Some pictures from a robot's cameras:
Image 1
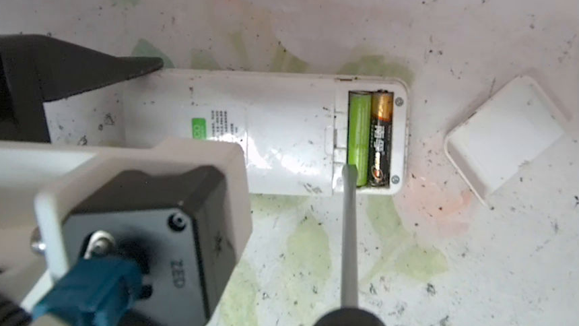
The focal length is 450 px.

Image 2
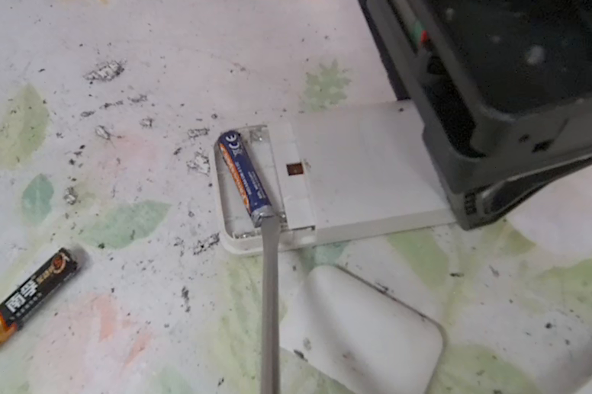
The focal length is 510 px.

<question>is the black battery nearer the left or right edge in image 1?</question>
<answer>right</answer>
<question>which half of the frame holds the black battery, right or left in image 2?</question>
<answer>left</answer>
